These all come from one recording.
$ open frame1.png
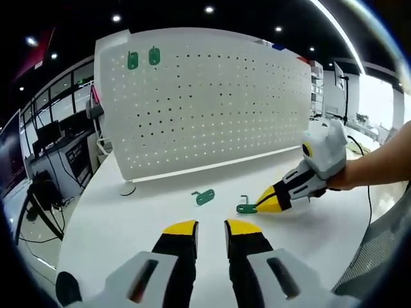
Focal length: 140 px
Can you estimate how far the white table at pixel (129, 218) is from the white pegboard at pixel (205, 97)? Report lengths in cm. 32.7 cm
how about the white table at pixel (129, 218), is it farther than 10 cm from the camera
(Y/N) Y
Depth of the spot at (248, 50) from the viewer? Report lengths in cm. 27.6 cm
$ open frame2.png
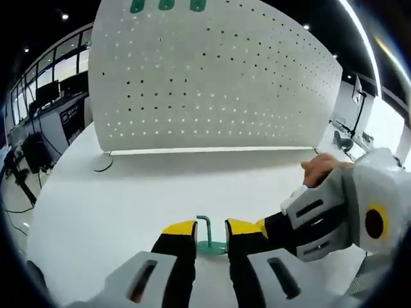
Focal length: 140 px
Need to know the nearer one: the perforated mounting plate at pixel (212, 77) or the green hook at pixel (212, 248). the green hook
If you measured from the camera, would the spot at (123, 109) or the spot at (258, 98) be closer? the spot at (123, 109)
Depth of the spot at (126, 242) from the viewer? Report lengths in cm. 12.2 cm
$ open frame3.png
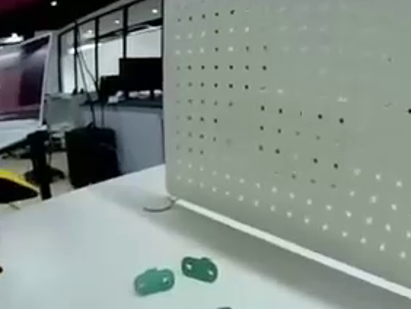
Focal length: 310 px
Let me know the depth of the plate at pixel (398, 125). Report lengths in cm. 26.8 cm
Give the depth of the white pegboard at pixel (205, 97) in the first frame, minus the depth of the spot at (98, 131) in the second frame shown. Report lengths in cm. 10.0 cm
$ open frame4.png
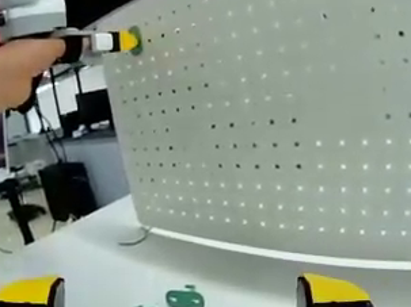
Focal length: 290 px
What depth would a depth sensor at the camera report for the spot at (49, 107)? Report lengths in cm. 470.0 cm
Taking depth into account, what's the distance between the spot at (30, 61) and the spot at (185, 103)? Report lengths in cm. 19.9 cm
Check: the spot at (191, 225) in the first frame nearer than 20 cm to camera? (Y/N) Y
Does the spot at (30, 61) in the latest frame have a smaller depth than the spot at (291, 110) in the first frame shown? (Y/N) Y
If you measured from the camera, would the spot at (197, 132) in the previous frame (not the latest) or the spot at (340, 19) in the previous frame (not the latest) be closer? the spot at (340, 19) in the previous frame (not the latest)
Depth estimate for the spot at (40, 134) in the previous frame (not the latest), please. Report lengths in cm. 66.5 cm
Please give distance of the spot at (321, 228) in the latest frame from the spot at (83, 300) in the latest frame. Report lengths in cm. 30.9 cm
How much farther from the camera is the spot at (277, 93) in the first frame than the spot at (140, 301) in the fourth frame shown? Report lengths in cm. 5.5 cm
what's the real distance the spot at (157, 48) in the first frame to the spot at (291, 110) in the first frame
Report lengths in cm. 46.4 cm
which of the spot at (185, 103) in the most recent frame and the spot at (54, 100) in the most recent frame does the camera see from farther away the spot at (54, 100) in the most recent frame
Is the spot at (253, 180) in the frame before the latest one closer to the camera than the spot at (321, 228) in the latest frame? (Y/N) N
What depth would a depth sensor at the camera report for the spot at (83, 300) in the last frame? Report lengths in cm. 30.9 cm
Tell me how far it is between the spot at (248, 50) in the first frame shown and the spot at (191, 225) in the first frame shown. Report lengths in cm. 41.0 cm
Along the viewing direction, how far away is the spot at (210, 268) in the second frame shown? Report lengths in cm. 11.6 cm
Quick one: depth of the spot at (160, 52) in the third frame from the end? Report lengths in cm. 16.2 cm
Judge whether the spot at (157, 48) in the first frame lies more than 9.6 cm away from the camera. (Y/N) Y
